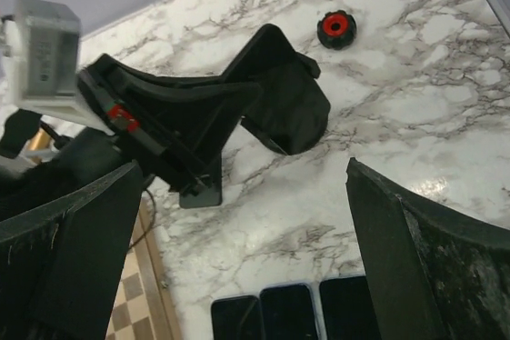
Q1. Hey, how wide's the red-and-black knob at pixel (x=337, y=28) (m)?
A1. 0.056

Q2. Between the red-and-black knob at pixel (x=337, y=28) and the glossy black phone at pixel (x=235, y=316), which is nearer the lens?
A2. glossy black phone

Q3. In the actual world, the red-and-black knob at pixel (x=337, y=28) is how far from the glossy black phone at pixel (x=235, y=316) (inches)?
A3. 17.0

